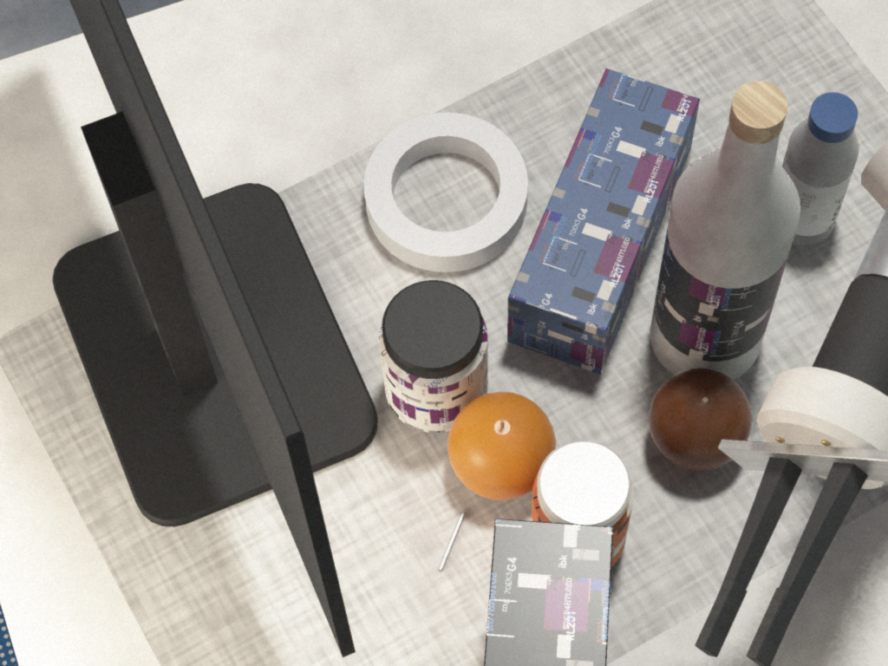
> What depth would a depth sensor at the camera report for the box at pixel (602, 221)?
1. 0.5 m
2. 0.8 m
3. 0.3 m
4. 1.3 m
4.
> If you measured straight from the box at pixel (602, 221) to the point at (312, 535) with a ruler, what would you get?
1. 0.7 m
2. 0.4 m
2.
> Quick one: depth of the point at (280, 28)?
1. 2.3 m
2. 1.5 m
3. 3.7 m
2.
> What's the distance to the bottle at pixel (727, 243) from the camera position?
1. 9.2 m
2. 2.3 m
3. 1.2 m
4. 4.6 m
3.
